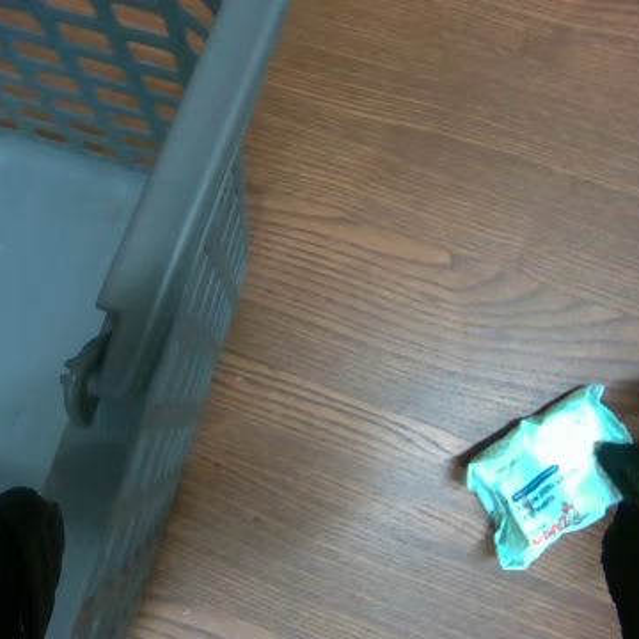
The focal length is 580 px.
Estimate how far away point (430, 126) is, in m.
0.433
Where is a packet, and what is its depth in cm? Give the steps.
Pixel: (540, 481)
Edge pixels: (491, 516), (624, 426)
Size in the image = sqrt((624 - 491)**2 + (516 - 426)**2) = 161 px
True size ~ 10.5 cm
Depth = focal length * true size / size in the image = 580 * 10.5 / 161 = 37.8 cm
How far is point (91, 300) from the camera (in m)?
0.389
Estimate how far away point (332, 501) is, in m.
0.387
